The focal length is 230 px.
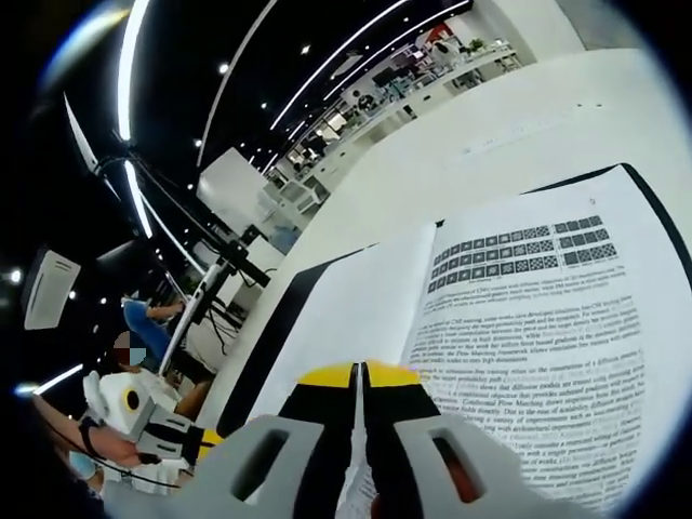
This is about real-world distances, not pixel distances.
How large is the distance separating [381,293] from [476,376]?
4.46 inches

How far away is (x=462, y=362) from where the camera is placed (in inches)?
3.94

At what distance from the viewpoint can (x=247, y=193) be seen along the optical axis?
3.94 meters

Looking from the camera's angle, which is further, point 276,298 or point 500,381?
point 276,298

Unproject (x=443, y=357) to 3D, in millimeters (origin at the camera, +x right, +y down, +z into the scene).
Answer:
(48, 50, 110)

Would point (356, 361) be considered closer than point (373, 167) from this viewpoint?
Yes

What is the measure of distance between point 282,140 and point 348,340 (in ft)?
19.17

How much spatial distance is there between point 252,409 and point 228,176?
15.478 ft

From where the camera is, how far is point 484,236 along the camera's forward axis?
14.3cm

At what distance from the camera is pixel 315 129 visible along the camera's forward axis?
4.77 metres

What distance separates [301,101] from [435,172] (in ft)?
19.44

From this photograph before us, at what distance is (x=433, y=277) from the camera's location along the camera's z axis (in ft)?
0.52

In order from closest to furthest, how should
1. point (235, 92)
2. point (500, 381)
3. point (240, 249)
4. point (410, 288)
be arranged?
point (500, 381)
point (410, 288)
point (240, 249)
point (235, 92)

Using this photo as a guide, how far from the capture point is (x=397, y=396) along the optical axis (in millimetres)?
74

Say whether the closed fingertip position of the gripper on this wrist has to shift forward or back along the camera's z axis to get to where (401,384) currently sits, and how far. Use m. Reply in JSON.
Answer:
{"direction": "back", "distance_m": 0.042}

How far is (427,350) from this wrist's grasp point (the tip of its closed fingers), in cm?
4.0

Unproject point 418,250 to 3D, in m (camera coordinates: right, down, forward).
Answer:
(0.056, -0.013, 0.193)

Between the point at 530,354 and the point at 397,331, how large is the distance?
90 millimetres

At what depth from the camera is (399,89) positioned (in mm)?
4142

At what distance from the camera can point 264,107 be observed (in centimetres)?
378.6

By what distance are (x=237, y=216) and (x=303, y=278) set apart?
429.5 centimetres

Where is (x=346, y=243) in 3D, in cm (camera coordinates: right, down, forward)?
(-1.2, -3.2, 34.3)

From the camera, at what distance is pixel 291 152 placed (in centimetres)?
481.8

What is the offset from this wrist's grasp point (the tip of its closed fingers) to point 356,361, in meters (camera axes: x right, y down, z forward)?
(-0.003, 0.010, 0.033)

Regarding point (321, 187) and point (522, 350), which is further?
point (321, 187)

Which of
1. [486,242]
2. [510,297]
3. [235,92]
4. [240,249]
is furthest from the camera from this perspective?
[235,92]

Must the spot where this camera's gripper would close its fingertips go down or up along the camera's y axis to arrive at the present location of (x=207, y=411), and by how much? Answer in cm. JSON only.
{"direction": "down", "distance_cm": 22.5}
